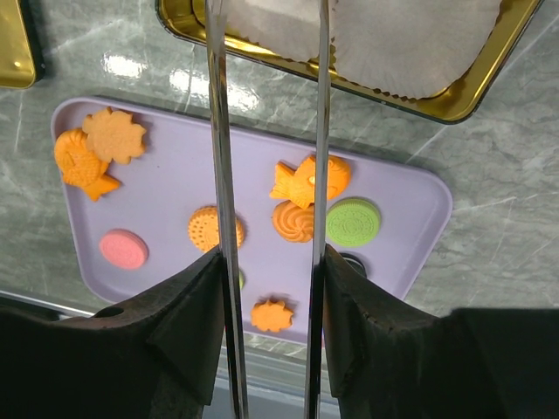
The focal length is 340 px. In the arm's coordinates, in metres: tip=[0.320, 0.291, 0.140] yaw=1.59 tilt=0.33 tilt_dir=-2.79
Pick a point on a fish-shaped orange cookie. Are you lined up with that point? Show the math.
Fish-shaped orange cookie: pixel (80, 166)
Where the gripper would land: (298, 148)
Offset right in the image ≈ -0.166 m
Offset up in the image ≈ -0.016 m
Image right, in the arm's axes = (cos(yaw), sin(yaw)) = (cos(1.59), sin(1.59)) = (-0.019, 1.000)
Image up, in the arm's axes = (-sin(yaw), cos(yaw)) = (-1.000, -0.019)
Move = offset right × image right + offset up × image up = -0.166 × (-0.019, 1.000) + (-0.016) × (-1.000, -0.019) = (0.019, -0.166) m
Target = tip + move = (0.320, 0.291) + (0.019, -0.166) = (0.339, 0.125) m
Length of the move = √(0.019² + (-0.166)²) = 0.167 m
Lined up (within 0.02 m)? 0.167 ≥ 0.02, so no
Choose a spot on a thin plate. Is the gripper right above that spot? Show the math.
Thin plate: pixel (168, 183)
Where the gripper would land: (298, 148)
Offset right in the image ≈ -0.108 m
Offset up in the image ≈ -0.038 m
Image right, in the arm's axes = (cos(yaw), sin(yaw)) = (cos(1.59), sin(1.59)) = (-0.019, 1.000)
Image up, in the arm's axes = (-sin(yaw), cos(yaw)) = (-1.000, -0.019)
Move = offset right × image right + offset up × image up = -0.108 × (-0.019, 1.000) + (-0.038) × (-1.000, -0.019) = (0.040, -0.107) m
Target = tip + move = (0.320, 0.291) + (0.040, -0.107) = (0.360, 0.184) m
Length of the move = √(0.040² + (-0.107)²) = 0.114 m
Lined up (within 0.02 m)? 0.114 ≥ 0.02, so no
